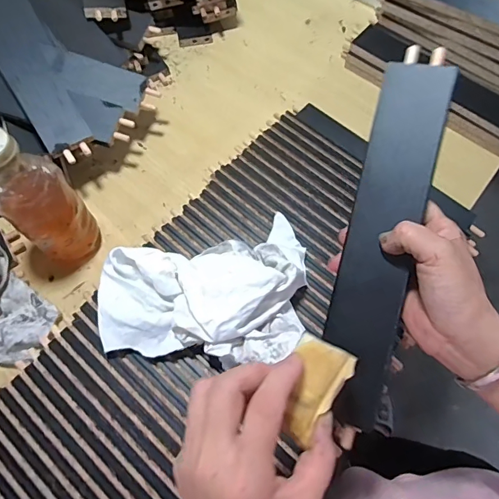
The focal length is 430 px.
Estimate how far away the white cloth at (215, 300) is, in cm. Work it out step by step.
Edge pixels: (99, 284), (307, 284)
Physical size ≈ 21.4 cm
Size in pixels = 307 − 99 = 208 px
Depth = focal length × physical size ÷ size in pixels = 430 × 21.4 ÷ 208 = 44.2 cm
